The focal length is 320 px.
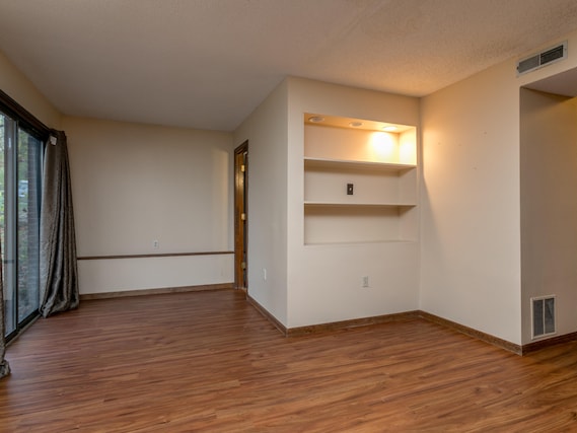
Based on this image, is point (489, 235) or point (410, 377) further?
point (489, 235)

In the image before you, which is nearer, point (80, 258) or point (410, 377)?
point (410, 377)

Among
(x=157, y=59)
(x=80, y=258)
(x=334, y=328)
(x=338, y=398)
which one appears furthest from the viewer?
(x=80, y=258)

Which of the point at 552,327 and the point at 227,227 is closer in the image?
the point at 552,327

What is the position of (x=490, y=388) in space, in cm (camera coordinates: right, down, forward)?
(138, 118, 221)

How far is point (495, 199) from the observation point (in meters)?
2.95

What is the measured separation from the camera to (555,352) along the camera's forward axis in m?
2.77

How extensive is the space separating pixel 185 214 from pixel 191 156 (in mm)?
919

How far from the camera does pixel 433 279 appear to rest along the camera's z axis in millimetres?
3634

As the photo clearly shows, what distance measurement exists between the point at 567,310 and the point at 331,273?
2.21m

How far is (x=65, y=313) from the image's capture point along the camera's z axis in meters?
3.92

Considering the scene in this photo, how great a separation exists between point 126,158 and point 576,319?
574 centimetres

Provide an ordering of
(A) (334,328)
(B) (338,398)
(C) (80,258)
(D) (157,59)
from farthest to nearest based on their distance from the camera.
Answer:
(C) (80,258)
(A) (334,328)
(D) (157,59)
(B) (338,398)

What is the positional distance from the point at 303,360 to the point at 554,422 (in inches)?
63.9

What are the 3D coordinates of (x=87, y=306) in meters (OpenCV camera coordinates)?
(-2.60, 1.17, 4.24)

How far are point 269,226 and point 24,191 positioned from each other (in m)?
2.65

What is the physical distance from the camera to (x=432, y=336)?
3.19 meters

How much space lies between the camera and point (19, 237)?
336cm

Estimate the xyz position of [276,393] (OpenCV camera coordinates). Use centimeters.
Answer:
(-8, 118, 217)

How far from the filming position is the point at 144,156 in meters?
4.92

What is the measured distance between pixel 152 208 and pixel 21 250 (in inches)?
69.7

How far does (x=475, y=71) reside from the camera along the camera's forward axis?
307 centimetres

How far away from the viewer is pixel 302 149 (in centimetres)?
324
